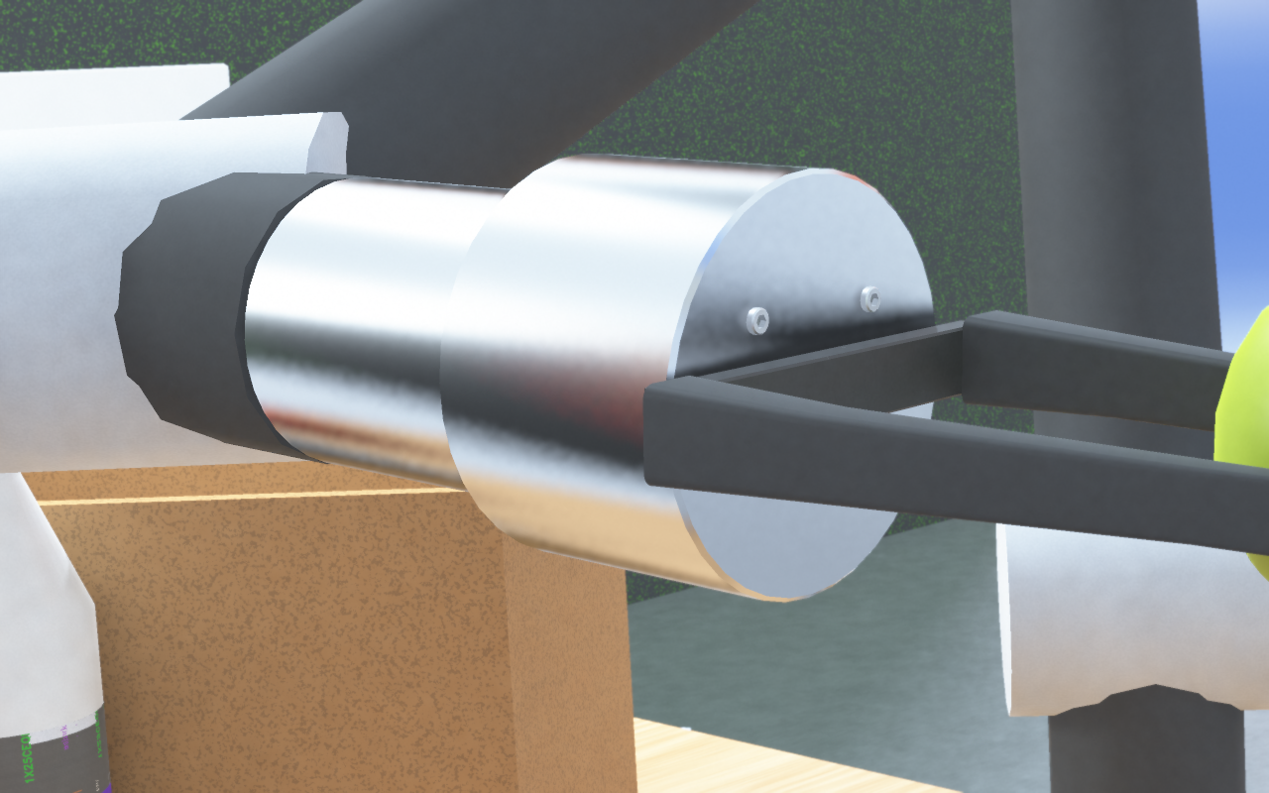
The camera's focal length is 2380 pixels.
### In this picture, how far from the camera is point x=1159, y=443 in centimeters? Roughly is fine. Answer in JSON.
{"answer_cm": 77}

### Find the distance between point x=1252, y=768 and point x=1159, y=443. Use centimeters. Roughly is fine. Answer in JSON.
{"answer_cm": 303}

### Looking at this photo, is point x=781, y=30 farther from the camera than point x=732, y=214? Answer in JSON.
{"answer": true}

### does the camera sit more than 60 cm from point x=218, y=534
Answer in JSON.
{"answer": true}

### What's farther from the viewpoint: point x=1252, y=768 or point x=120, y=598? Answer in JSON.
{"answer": "point x=1252, y=768"}

